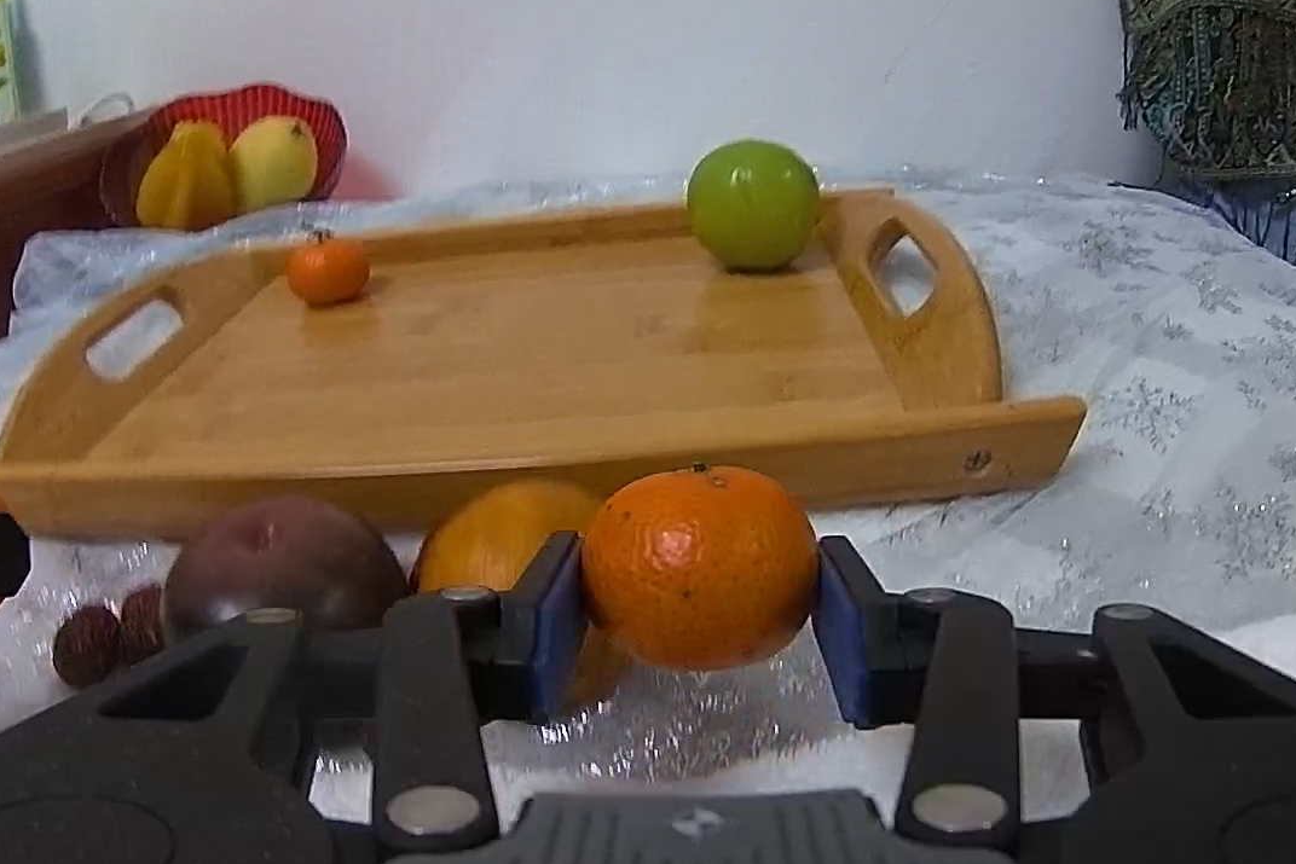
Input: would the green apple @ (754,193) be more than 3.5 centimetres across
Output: yes
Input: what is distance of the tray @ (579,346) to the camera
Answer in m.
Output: roughly 0.346 metres
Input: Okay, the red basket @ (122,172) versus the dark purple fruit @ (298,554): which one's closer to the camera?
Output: the dark purple fruit
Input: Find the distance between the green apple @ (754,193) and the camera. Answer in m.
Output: roughly 0.385 metres
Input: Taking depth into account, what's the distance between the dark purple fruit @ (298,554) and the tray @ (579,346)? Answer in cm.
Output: roughly 17.1 centimetres
